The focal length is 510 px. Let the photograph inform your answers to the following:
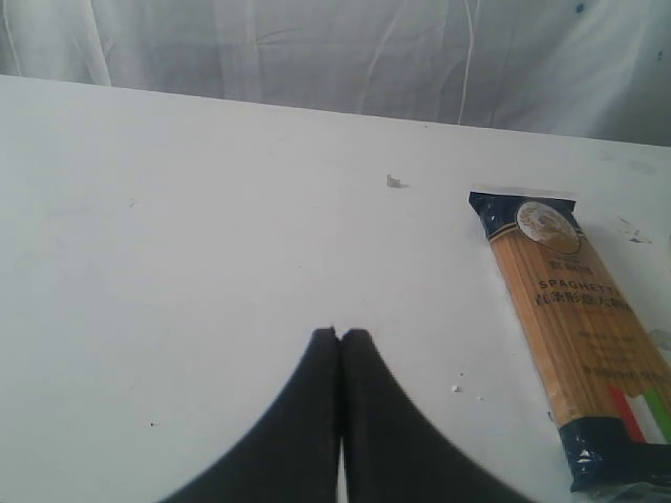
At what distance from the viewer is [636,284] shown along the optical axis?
427 millimetres

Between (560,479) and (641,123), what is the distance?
0.620 metres

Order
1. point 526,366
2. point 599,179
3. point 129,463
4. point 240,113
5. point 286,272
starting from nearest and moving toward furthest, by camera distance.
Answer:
point 129,463 < point 526,366 < point 286,272 < point 599,179 < point 240,113

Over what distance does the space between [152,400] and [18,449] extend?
0.068m

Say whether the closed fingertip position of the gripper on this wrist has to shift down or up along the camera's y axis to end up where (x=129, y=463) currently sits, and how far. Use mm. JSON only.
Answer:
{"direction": "down", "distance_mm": 89}

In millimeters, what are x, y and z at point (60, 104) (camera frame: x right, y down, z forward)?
(-348, -158, 663)

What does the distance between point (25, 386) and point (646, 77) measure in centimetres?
77.9

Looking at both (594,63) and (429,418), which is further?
(594,63)

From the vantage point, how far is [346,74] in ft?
2.562

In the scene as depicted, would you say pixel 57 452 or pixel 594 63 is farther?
pixel 594 63

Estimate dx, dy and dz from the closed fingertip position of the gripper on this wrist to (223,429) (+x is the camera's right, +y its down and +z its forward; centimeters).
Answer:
(-6.2, 7.9, 16.8)

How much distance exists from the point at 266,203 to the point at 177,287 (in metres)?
0.139

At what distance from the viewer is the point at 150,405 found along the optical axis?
297 mm

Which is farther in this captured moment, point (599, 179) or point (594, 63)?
point (594, 63)

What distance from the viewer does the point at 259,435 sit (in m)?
0.075

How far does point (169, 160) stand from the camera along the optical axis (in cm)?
55.4

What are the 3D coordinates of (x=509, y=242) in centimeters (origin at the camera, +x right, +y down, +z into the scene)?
(14.3, 1.2, 42.3)

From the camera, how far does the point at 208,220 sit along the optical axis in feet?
1.521

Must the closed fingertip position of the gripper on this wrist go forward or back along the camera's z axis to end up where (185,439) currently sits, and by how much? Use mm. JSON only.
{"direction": "forward", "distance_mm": 161}

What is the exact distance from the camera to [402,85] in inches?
30.58

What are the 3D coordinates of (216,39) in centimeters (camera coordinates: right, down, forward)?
(-17.6, -28.4, 78.0)

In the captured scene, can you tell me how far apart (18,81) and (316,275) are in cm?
57.8

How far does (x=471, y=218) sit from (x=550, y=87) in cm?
35.9

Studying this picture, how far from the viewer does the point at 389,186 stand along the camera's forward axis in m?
0.541

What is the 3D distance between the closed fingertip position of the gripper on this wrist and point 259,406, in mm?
201

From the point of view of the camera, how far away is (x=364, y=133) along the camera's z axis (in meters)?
0.647

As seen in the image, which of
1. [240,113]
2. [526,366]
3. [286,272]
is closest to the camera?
[526,366]
